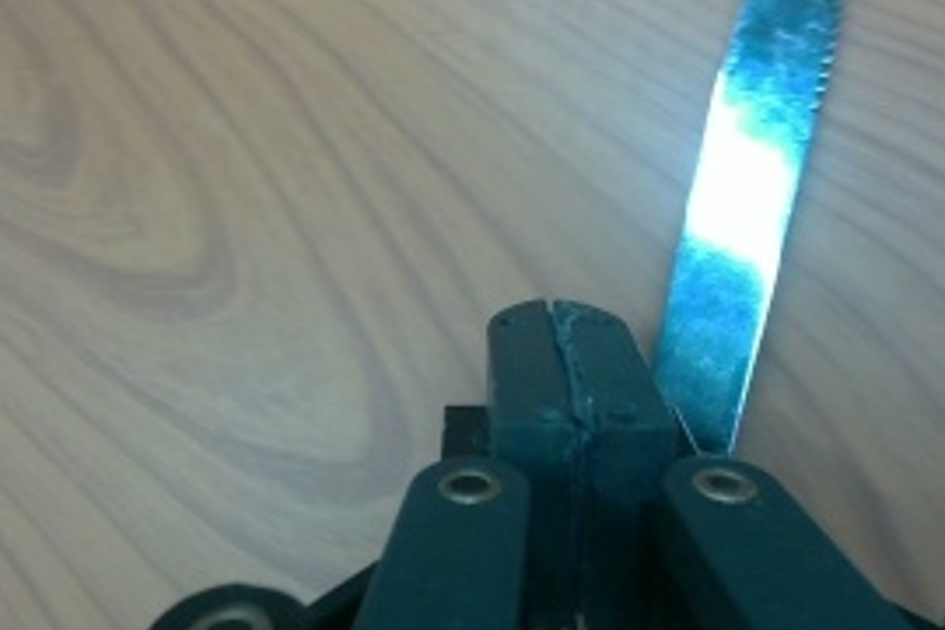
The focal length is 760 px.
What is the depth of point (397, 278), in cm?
12.5
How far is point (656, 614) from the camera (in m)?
0.075
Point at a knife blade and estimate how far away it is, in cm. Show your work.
Position in the image: (757, 162)
Opposite edges: (699, 154), (801, 179)
Span in pixels = √((801 − 699)² + (179 − 154)²) = 105 px
True span ≈ 1.5 cm
Distance = focal length × true span / span in pixels = 760 × 1.5 / 105 = 10.9 cm
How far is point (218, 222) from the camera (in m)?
0.137
